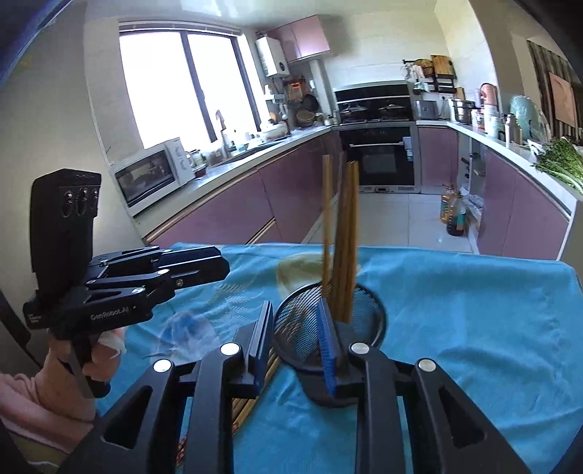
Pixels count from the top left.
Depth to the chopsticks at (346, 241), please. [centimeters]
17.4

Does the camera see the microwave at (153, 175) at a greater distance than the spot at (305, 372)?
Yes

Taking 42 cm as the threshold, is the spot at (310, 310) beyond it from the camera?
No

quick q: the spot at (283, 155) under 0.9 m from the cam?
No

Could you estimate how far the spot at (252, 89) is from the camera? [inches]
74.0

